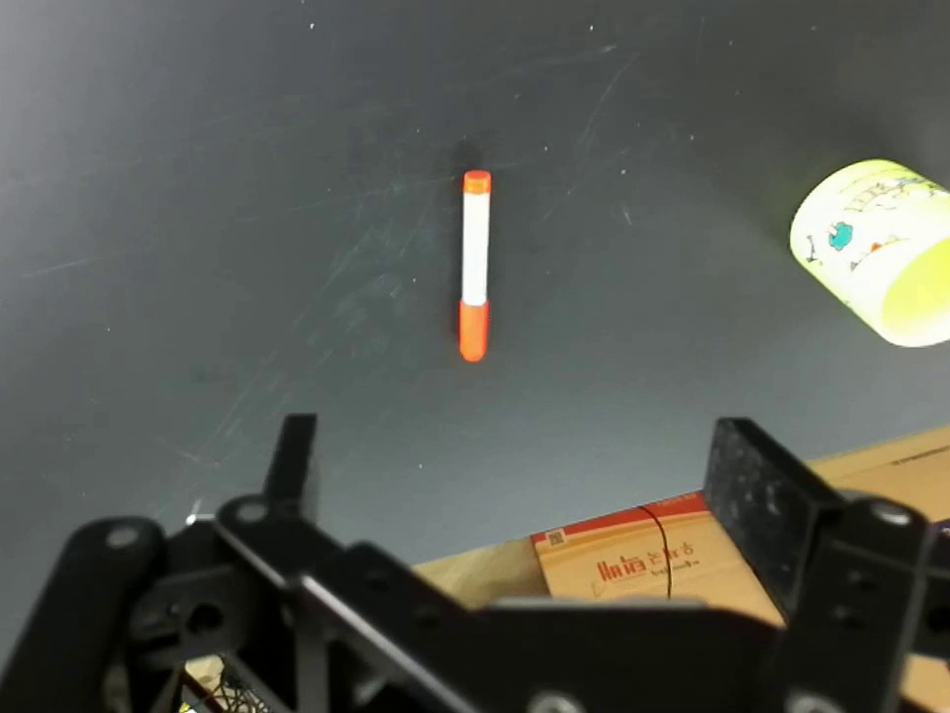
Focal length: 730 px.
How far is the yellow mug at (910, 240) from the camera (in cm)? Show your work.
Physical span ≈ 9.2 cm
Edges: (866, 323), (940, 186)
Apparent span = √((940 - 866)² + (323 - 186)²) = 156 px
Depth = focal length · physical span / apparent span = 730 · 9.2 / 156 = 43.1 cm
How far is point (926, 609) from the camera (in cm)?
11.5
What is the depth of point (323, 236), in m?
0.474
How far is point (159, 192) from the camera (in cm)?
44.5
